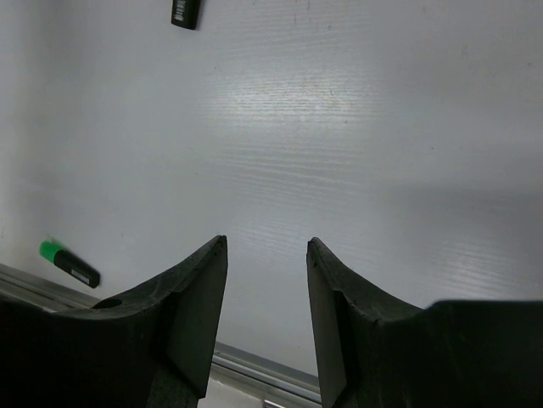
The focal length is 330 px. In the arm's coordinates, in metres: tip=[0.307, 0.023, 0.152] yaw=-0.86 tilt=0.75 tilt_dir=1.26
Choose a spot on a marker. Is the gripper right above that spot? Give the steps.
Marker: at (52, 251)
Going straight down, the gripper lands at: (347, 187)
Offset right in the image ≈ -0.412 m
Offset up in the image ≈ -0.127 m
Image right, in the arm's axes = (cos(yaw), sin(yaw)) = (cos(-0.86), sin(-0.86)) = (0.652, -0.758)
Image up, in the arm's axes = (-sin(yaw), cos(yaw)) = (0.758, 0.652)
Move = offset right × image right + offset up × image up = -0.412 × (0.652, -0.758) + (-0.127) × (0.758, 0.652) = (-0.365, 0.229) m
New position = tip + move = (0.307, 0.023) + (-0.365, 0.229) = (-0.058, 0.252) m
Length of the move = √((-0.365)² + 0.229²) = 0.431 m
Lined up (within 0.02 m)? 0.431 ≥ 0.02, so no
